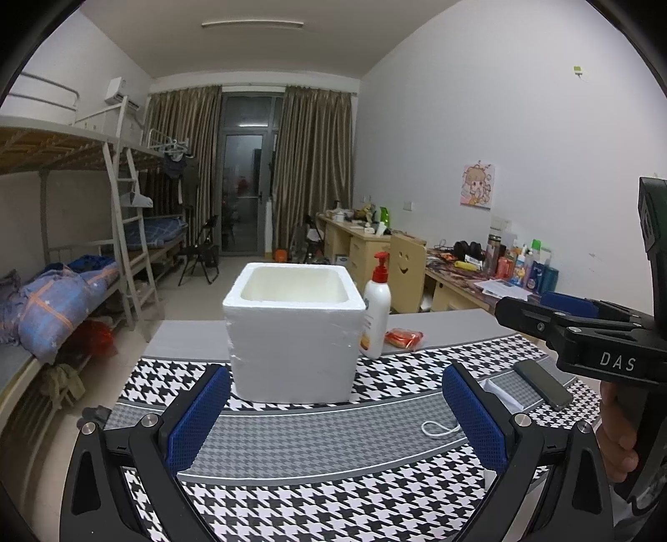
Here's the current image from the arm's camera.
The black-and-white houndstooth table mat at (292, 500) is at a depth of 204 mm.
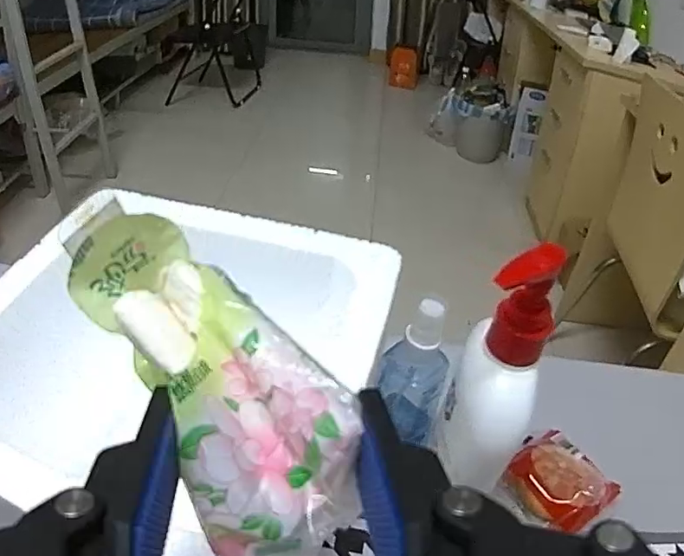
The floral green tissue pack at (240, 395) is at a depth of 112 mm.
